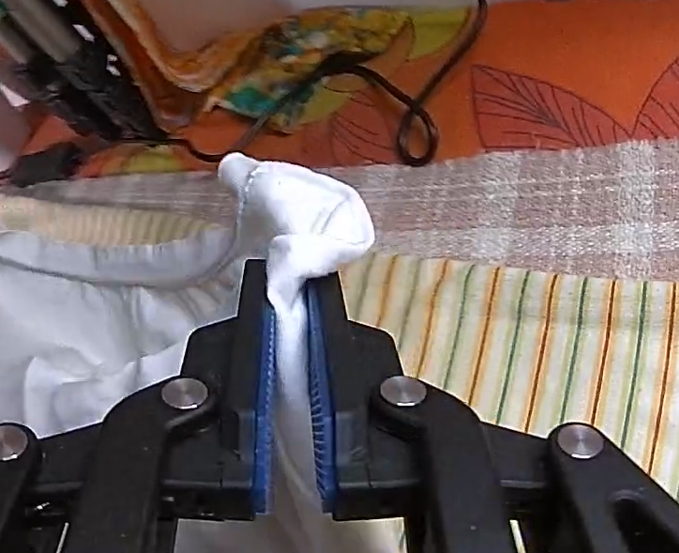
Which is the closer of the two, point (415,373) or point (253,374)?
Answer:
point (253,374)
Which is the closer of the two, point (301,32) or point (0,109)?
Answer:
point (301,32)
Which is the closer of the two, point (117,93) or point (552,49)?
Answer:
point (552,49)
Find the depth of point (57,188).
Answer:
about 33.3cm
